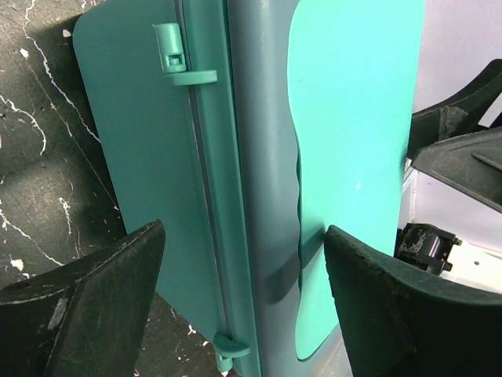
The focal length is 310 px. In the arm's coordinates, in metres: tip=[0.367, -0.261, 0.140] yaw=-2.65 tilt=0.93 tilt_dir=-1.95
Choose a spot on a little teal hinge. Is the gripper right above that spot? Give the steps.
Little teal hinge: pixel (173, 62)
Going straight down, the gripper lands at: (241, 229)
Error right in the picture: about -0.036 m
Error up in the picture: about 0.073 m
Picture right, in the arm's axes = (cos(yaw), sin(yaw)) = (cos(-2.65), sin(-2.65)) = (-0.882, -0.472)
Picture up, in the arm's axes = (-sin(yaw), cos(yaw)) = (0.472, -0.882)
Move = error right * picture right + error up * picture up = -0.036 * (-0.882, -0.472) + 0.073 * (0.472, -0.882) = (0.066, -0.047) m
New position = tip + move = (0.367, -0.261) + (0.066, -0.047) = (0.433, -0.308) m
Length of the move = sqrt(0.066^2 + (-0.047)^2) = 0.081 m
Lined up (within 0.02 m)? 0.081 >= 0.02, so no
